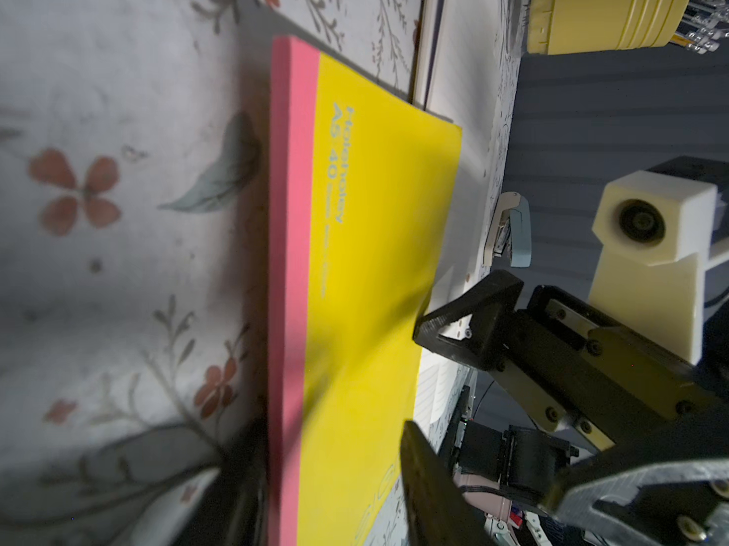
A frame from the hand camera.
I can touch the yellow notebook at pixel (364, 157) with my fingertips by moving one centimetre right, seven centimetres up and four centimetres forward.
